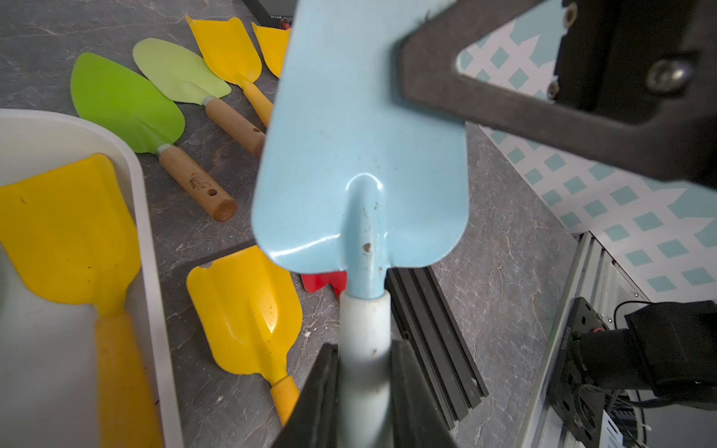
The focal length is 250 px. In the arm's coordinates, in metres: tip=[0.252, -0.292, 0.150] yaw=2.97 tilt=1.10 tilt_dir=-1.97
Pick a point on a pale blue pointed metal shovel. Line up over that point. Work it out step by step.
Pale blue pointed metal shovel: pixel (362, 192)
Going straight down, the gripper lands at: (362, 358)
Offset right in the image ~ -0.017 m
Offset up in the image ~ 0.041 m
Image right, in the arm's axes = (cos(yaw), sin(yaw)) = (cos(2.97), sin(2.97)) = (-0.985, 0.171)
Image up, in the arm's axes = (-sin(yaw), cos(yaw)) = (-0.171, -0.985)
Move = offset right * image right + offset up * image up = -0.017 * (-0.985, 0.171) + 0.041 * (-0.171, -0.985) = (0.010, -0.043) m
Goal = tip + move = (0.252, -0.292) + (0.010, -0.043) = (0.262, -0.335) m
Length of the move = sqrt(0.010**2 + (-0.043)**2) = 0.044 m
Lined up already (within 0.02 m)? 0.044 >= 0.02, so no
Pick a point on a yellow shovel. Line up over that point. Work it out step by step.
Yellow shovel: pixel (242, 293)
Going straight down, the gripper lands at: (362, 358)
Offset right in the image ~ -0.050 m
Offset up in the image ~ 0.052 m
Image right, in the arm's axes = (cos(yaw), sin(yaw)) = (cos(2.97), sin(2.97)) = (-0.985, 0.171)
Image up, in the arm's axes = (-sin(yaw), cos(yaw)) = (-0.171, -0.985)
Move = offset right * image right + offset up * image up = -0.050 * (-0.985, 0.171) + 0.052 * (-0.171, -0.985) = (0.040, -0.060) m
Goal = tip + move = (0.252, -0.292) + (0.040, -0.060) = (0.292, -0.352) m
Length of the move = sqrt(0.040**2 + (-0.060)**2) = 0.072 m
Lined up already (within 0.02 m)? 0.072 >= 0.02, so no
